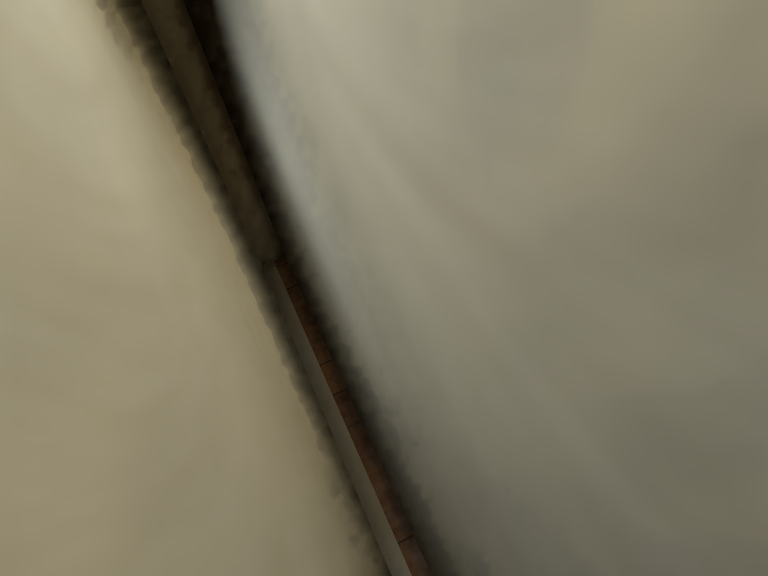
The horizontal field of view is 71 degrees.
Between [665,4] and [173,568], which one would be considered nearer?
[665,4]

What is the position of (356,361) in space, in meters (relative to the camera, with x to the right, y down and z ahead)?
(-0.044, 0.118, 0.874)

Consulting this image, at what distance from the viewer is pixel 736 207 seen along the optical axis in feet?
0.25

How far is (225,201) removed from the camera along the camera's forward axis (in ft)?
3.93

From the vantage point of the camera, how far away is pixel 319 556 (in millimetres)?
291

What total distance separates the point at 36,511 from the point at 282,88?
40.5 cm

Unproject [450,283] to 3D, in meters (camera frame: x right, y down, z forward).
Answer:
(0.027, -0.002, 0.217)

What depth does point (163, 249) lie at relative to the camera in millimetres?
226

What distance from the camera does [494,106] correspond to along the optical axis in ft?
0.42

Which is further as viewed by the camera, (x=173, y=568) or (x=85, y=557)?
(x=173, y=568)

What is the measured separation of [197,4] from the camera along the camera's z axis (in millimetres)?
967

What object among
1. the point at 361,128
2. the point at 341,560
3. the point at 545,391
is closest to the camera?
the point at 545,391

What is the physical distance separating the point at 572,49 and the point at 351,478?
1701mm

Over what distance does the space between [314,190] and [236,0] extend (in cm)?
17.3

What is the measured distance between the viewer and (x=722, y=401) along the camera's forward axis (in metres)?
0.10

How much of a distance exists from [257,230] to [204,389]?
1.98 meters

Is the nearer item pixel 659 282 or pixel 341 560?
pixel 659 282

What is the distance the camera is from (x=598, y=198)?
0.342ft

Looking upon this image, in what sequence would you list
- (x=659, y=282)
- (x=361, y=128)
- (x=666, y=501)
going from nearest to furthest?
(x=659, y=282)
(x=666, y=501)
(x=361, y=128)

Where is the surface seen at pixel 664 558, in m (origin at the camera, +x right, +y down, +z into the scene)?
(0.072, 0.070, 0.140)

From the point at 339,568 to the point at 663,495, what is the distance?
284mm

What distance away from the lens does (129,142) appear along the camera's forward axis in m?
0.26

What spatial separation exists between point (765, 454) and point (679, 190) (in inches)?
1.83
